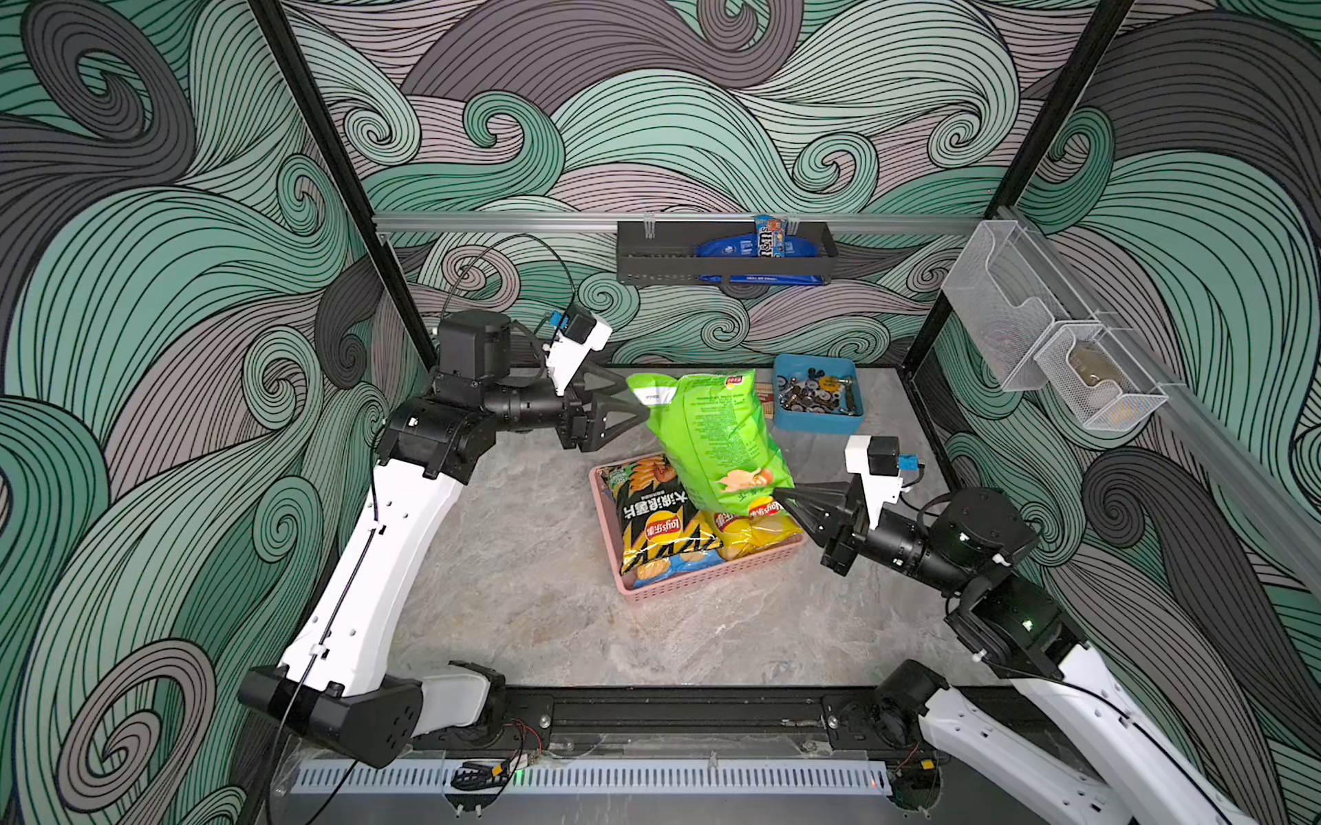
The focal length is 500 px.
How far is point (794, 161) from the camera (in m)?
0.90
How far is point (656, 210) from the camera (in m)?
0.97
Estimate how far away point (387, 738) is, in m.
0.41
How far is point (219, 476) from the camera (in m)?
0.65
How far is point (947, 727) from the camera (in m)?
0.60
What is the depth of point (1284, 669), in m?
0.54
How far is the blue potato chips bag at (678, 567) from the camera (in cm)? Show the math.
Real size ≈ 16.1 cm
Opposite edges: (633, 582), (722, 552)
Apparent size = √((722 - 633)² + (582 - 552)²) = 94 px
Depth = focal length · real size / apparent size = 500 · 16.1 / 94 = 85.6 cm
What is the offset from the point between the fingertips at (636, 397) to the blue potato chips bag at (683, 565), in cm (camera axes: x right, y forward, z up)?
7.5, 25.2, -28.5
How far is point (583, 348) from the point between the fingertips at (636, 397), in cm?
10.9
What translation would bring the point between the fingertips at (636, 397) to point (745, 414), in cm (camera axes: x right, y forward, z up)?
11.4, -10.0, -2.0
